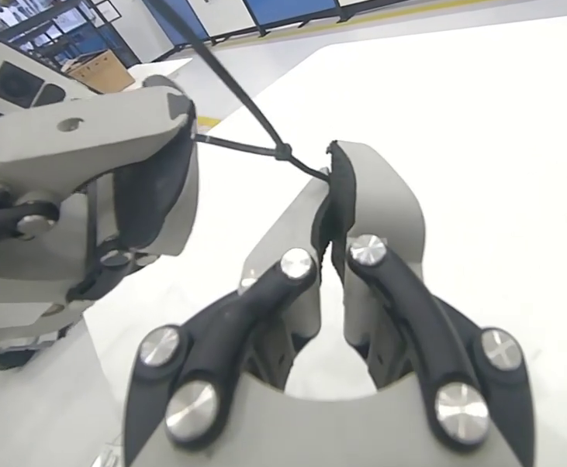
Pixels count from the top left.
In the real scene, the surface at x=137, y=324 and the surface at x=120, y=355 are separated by 28 mm, point to point.
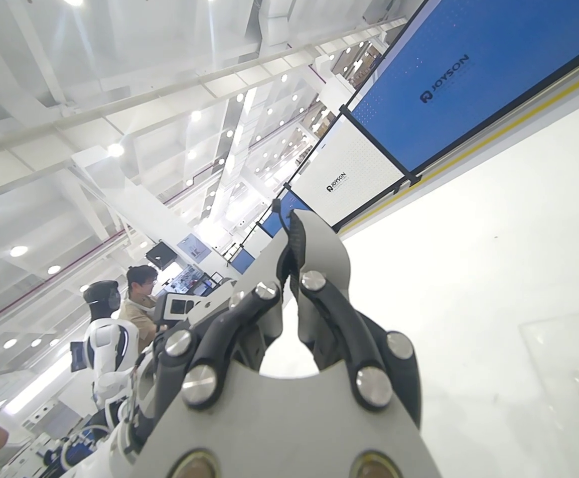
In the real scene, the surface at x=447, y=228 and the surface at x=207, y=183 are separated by 6793 mm, point to point.
